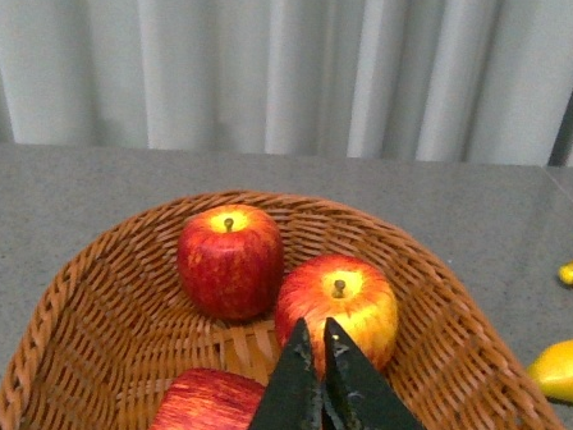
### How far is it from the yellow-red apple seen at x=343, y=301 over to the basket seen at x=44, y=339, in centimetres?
Close to 15 centimetres.

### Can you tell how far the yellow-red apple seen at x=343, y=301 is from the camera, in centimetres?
It's 27 centimetres away.

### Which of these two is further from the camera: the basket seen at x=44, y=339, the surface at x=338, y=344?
The basket seen at x=44, y=339, I'd say.

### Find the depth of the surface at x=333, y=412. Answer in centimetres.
Maybe 8 centimetres.

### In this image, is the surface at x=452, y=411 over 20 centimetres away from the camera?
yep

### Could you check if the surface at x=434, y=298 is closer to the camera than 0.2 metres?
nope

